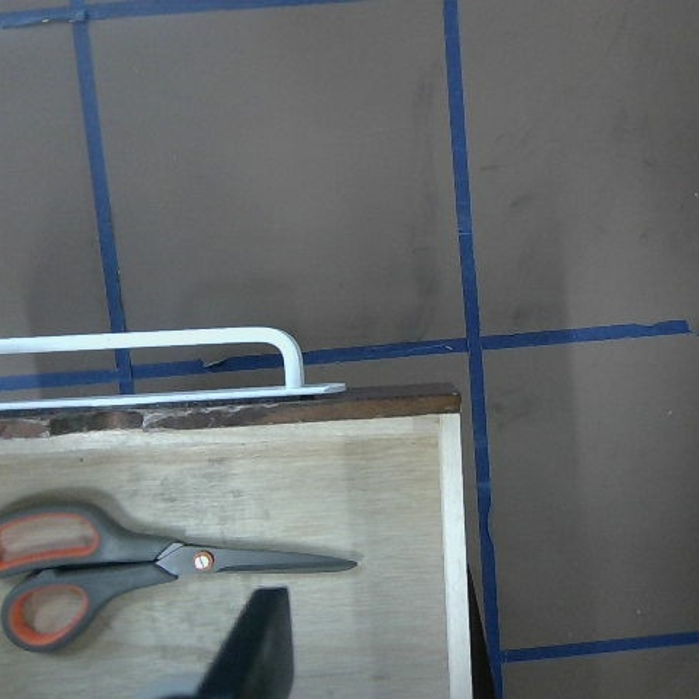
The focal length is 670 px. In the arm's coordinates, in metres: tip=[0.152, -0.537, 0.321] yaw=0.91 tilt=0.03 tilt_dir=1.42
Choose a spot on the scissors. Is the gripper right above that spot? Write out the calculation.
Scissors: at (80, 557)
Where the gripper would land: (457, 448)
Gap right in the picture ≈ -0.197 m
Gap up in the picture ≈ -0.062 m
Picture right, in the arm's axes = (cos(yaw), sin(yaw)) = (cos(0.91), sin(0.91)) = (0.614, 0.790)
Picture up, in the arm's axes = (-sin(yaw), cos(yaw)) = (-0.790, 0.614)
Move = gap right · picture right + gap up · picture up = -0.197 · (0.614, 0.790) + (-0.062) · (-0.790, 0.614) = (-0.072, -0.194) m
Goal = tip + move = (0.152, -0.537) + (-0.072, -0.194) = (0.080, -0.731) m
Length of the move = √((-0.072)² + (-0.194)²) = 0.207 m
Lined up (within 0.02 m)? 0.207 ≥ 0.02, so no
